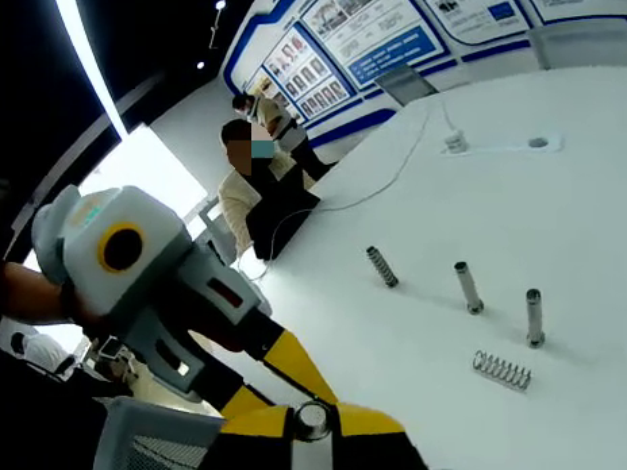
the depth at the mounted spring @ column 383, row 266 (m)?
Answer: 0.317 m
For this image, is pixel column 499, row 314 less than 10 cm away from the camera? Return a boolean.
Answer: False
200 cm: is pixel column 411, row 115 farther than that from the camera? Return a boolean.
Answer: False
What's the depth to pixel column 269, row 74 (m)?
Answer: 3.467 m
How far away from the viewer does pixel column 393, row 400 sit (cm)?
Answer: 20.8 cm
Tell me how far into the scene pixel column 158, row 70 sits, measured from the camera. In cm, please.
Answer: 300.7 cm
